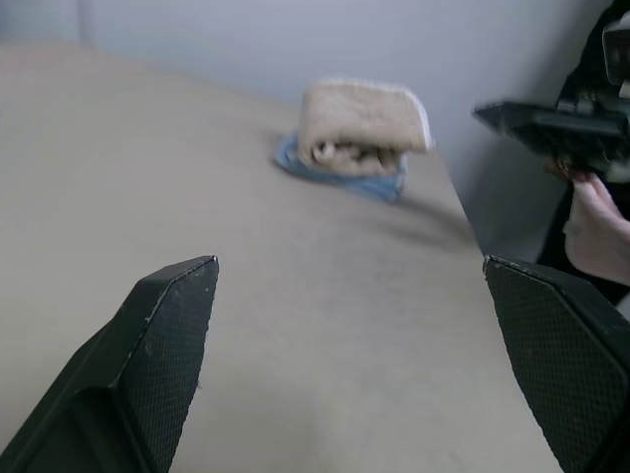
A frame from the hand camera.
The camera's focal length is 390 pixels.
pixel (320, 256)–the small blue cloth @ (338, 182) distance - 17.2cm.
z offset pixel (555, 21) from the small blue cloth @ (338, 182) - 31.8cm.
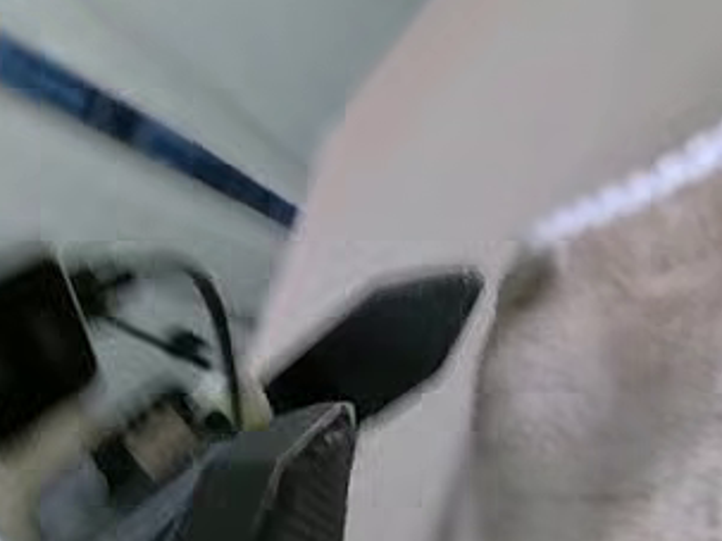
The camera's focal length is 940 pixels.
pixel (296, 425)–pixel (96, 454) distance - 15.7cm.
